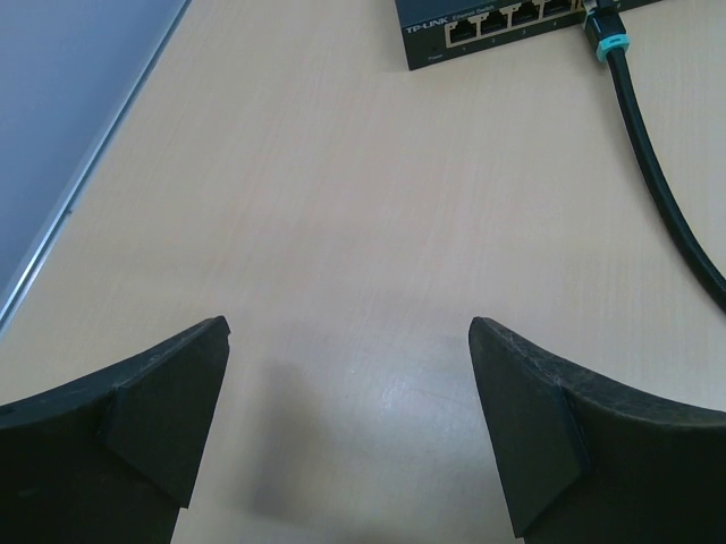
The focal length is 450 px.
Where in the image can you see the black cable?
[652, 181]

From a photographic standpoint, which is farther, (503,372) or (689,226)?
(689,226)

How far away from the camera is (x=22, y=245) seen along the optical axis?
0.268 meters

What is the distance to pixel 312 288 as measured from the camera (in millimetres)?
190

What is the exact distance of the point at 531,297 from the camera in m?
0.165

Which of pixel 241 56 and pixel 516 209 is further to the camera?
pixel 241 56

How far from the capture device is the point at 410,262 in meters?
0.183

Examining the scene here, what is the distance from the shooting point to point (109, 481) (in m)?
0.083

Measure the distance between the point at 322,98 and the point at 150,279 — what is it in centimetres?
12.7

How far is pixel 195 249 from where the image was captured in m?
0.214

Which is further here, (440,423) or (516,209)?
(516,209)

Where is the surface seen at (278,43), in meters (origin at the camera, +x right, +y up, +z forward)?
(-0.052, 0.139, 0.260)

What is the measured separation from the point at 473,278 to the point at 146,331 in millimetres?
147

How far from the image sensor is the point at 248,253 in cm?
20.5

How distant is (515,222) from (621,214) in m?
0.039

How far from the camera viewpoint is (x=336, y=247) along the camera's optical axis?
195mm

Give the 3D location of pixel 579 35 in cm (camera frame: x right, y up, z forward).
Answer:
(10.1, 11.5, 20.8)

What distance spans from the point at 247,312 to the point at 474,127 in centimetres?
13.2
